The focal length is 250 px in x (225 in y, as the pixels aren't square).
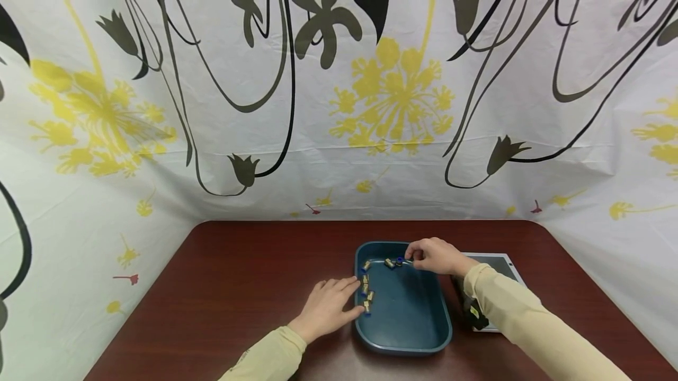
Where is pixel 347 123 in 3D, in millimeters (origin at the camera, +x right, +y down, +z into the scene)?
(28, -149, 512)

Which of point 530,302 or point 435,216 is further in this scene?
point 435,216

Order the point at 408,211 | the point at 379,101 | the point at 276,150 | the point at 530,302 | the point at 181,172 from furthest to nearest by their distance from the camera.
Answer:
the point at 408,211 > the point at 181,172 > the point at 276,150 > the point at 379,101 > the point at 530,302

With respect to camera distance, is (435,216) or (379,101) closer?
(379,101)

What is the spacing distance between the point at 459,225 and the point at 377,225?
0.237m

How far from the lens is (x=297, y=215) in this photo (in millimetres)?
729

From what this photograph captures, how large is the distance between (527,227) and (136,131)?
101.4cm

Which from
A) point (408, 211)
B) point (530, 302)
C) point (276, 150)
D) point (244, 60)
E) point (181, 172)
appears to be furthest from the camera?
point (408, 211)

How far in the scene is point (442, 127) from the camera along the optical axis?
51.7 cm

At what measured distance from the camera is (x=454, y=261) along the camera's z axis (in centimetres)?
42.2

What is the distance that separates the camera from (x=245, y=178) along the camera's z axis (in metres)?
0.603

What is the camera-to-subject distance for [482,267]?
389 millimetres

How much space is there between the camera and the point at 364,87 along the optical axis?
467 millimetres

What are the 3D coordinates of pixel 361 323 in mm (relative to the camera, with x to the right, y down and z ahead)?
(55, 291, 494)

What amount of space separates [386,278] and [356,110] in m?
0.415

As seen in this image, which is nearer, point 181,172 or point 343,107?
point 343,107

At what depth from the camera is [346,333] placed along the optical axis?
48.0cm

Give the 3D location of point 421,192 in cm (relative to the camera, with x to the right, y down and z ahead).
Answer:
(22.5, 0.6, 64.3)

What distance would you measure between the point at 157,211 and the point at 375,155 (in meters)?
0.539

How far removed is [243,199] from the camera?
661mm

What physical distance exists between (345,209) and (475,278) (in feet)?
1.220

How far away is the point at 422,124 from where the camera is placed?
1.677 feet

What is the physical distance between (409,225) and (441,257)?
31.2 cm
